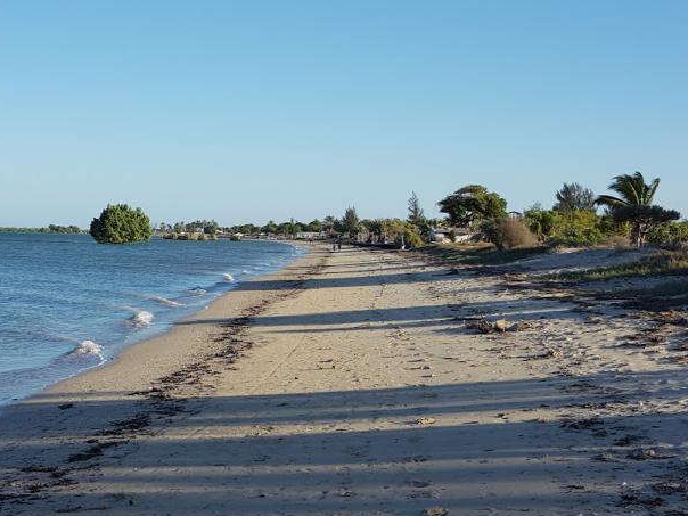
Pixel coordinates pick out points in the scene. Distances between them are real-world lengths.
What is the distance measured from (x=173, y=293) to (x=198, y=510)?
1264 inches

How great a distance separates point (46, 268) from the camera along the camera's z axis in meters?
62.3

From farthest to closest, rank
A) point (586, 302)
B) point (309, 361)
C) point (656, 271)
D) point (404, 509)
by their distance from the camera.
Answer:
1. point (656, 271)
2. point (586, 302)
3. point (309, 361)
4. point (404, 509)

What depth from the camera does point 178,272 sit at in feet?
187

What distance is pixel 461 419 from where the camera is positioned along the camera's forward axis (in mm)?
9576

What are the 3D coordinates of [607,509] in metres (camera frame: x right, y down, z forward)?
(1.92, 1.84, 6.31)

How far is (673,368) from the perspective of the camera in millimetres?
11961

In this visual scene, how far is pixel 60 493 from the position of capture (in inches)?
296

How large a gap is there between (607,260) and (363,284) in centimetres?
1022

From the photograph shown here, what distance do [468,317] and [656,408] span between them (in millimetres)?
11115

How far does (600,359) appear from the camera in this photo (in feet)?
43.3

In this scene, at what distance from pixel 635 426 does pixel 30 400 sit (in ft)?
27.9

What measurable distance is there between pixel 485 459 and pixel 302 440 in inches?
83.1

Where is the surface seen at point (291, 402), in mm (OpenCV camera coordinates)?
(-702, 1913, 11293)

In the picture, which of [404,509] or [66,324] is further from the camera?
[66,324]

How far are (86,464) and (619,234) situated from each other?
45.4m

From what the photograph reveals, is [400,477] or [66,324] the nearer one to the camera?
[400,477]

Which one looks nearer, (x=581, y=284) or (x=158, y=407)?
(x=158, y=407)

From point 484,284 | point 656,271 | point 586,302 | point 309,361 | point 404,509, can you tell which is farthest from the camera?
point 484,284

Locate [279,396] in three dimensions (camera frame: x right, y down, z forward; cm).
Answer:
(-89, 192, 1179)

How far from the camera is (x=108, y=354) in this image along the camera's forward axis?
59.1 feet

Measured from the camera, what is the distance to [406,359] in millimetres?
14528

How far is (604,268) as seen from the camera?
105 feet
